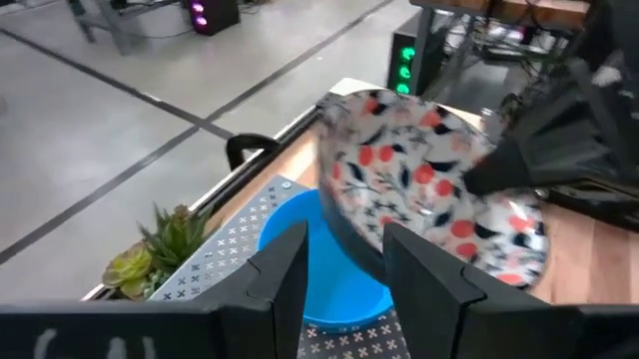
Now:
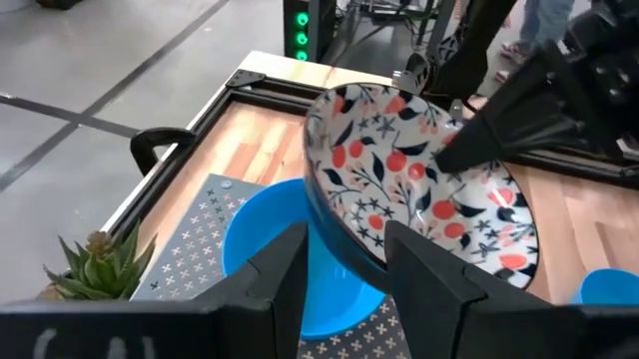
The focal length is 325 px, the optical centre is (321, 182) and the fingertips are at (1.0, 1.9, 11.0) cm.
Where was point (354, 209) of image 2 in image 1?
[369, 206]
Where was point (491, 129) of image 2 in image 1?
[521, 153]
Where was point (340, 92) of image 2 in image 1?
[373, 94]
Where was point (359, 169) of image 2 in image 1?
[385, 173]
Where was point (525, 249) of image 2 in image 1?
[527, 272]
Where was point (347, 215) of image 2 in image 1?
[360, 209]
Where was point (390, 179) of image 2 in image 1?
[415, 189]
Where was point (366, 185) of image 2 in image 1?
[388, 190]
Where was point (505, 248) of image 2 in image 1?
[509, 269]
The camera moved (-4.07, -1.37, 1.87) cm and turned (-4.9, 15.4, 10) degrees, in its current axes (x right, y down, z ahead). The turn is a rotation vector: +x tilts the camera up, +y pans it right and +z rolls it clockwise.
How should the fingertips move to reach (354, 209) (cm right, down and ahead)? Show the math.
Same point in image 1: (369, 206)
Lens distortion: small
Corrected for the turn = (369, 206) rotated by (4.9, -15.4, -10) degrees = (282, 177)
Disparity in x = 282 - 354 = -72 px
Pixels from centre = 282 - 321 = -39 px
Depth = (focal length * move right - pixels from centre * move ahead) / disparity = (325 * (-4.07) - (-39) * 1.87) / (-72) = (-1322.75 - (-72.93)) / (-72) = -1249.82 / (-72) = 17.4 cm
Right of the camera = (x - centre x) * depth / focal length = (354 - 321) * 17.4 / 325 = 1.8 cm
Down from the camera = (y - centre y) * depth / focal length = (209 - 182) * 17.4 / 325 = 1.4 cm
From the fingertips = (right, down, depth) - fingertips = (1.8, 1.4, 17.4) - (1.0, 1.9, 11.0) = (0.8, -0.5, 6.4) cm
Would the fingertips close on that exact spot? no
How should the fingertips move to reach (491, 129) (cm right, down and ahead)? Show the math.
Same point in image 1: (521, 153)
Lens distortion: small
Corrected for the turn = (521, 153) rotated by (4.9, -15.4, -10) degrees = (408, 106)
Disparity in x = 408 - 491 = -83 px
Pixels from centre = 408 - 321 = 87 px
Depth = (focal length * move right - pixels from centre * move ahead) / disparity = (325 * (-4.07) - 87 * 1.87) / (-83) = (-1322.75 - 162.69) / (-83) = -1485.44 / (-83) = 17.9 cm
Right of the camera = (x - centre x) * depth / focal length = (491 - 321) * 17.9 / 325 = 9.4 cm
Down from the camera = (y - centre y) * depth / focal length = (129 - 182) * 17.9 / 325 = -2.9 cm
From the fingertips = (right, down, depth) - fingertips = (9.4, -2.9, 17.9) - (1.0, 1.9, 11.0) = (8.4, -4.8, 6.9) cm
Would the fingertips close on that exact spot? no
